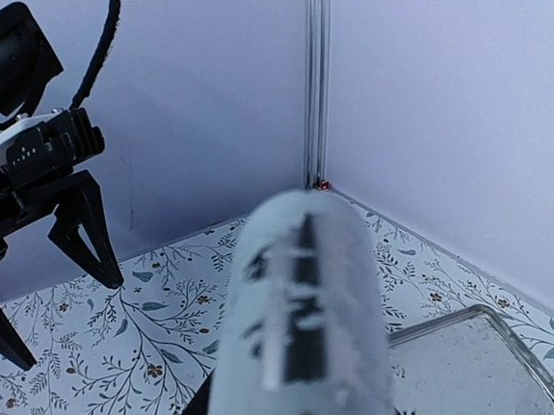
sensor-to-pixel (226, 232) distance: 48.3 cm
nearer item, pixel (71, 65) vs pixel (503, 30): Pixel (503, 30)
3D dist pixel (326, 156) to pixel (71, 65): 46.7 cm
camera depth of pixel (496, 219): 36.6 cm
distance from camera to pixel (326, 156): 62.5 cm
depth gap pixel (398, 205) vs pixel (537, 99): 22.8 cm
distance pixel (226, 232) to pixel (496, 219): 38.2 cm
